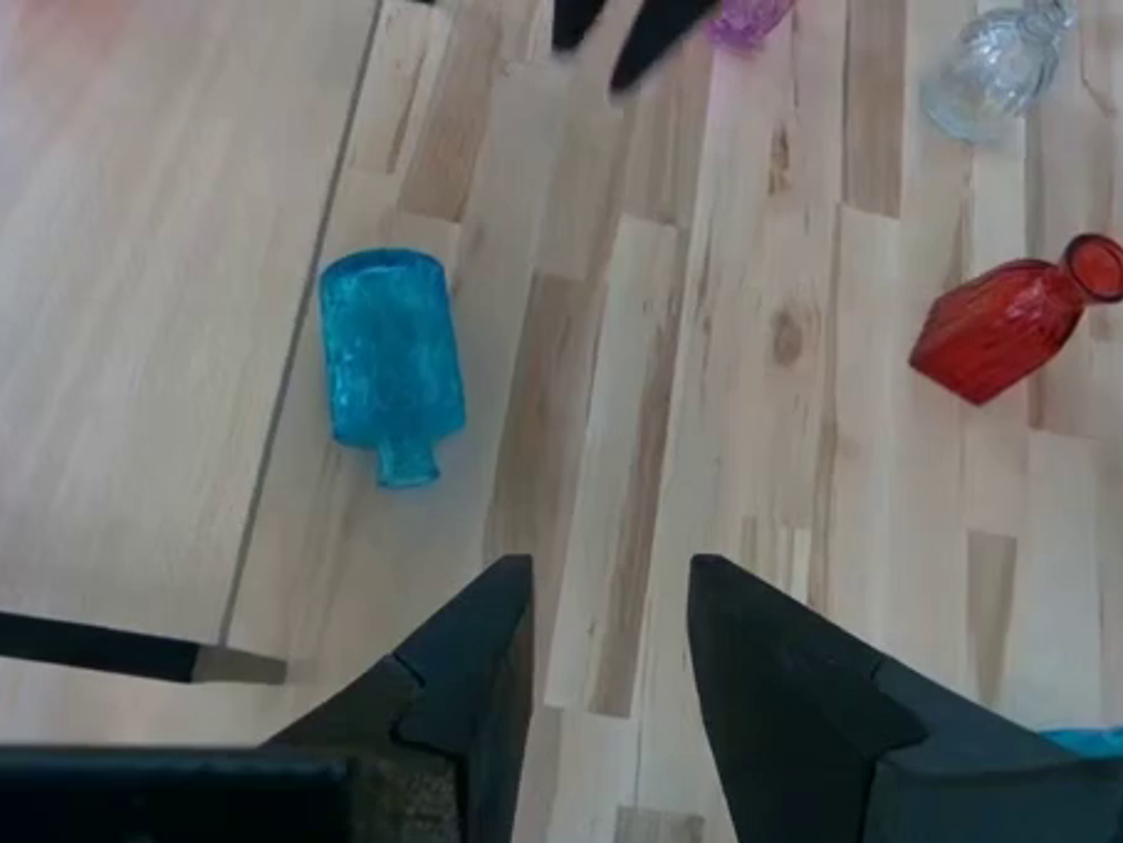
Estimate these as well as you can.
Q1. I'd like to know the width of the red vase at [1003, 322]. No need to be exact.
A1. approximately 5cm

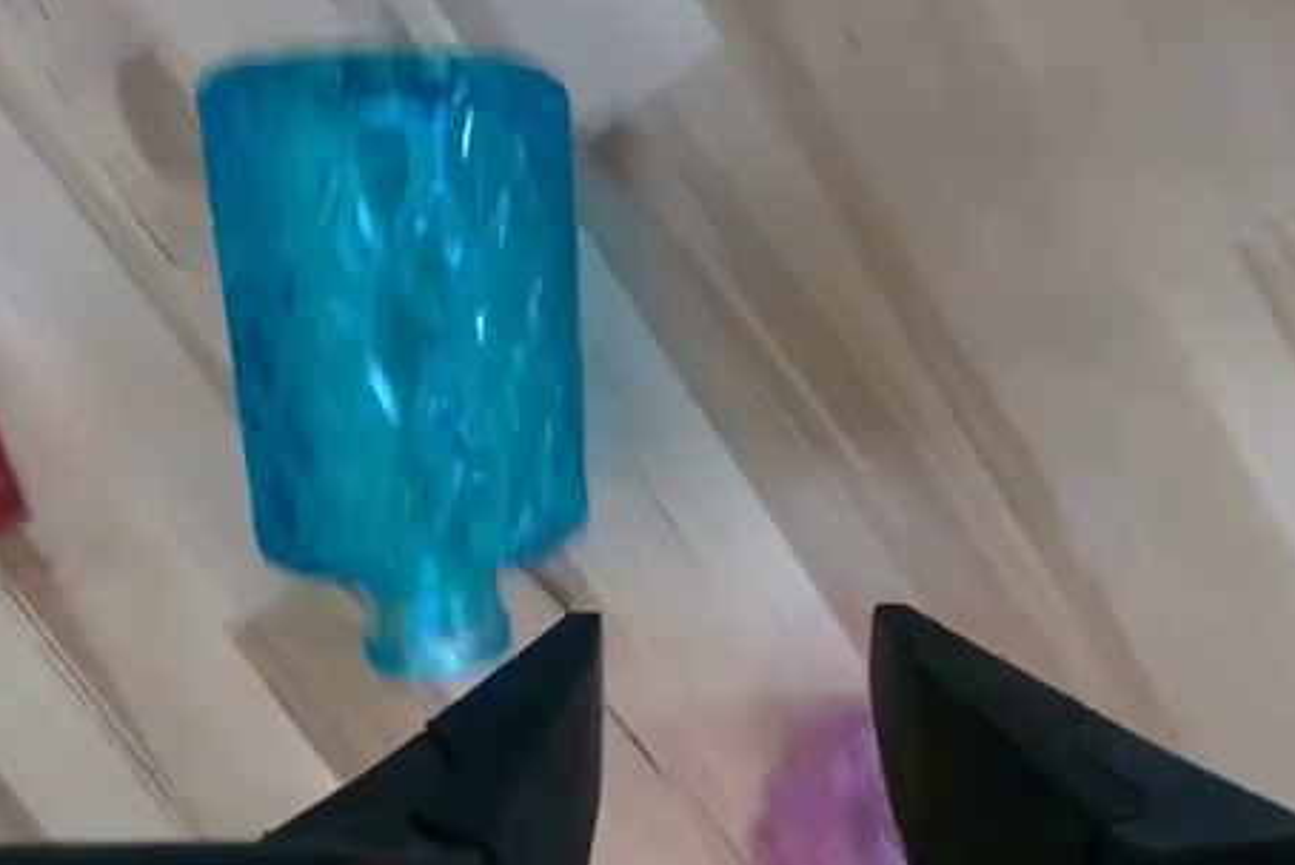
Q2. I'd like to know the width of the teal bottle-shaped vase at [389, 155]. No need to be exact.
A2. approximately 6cm

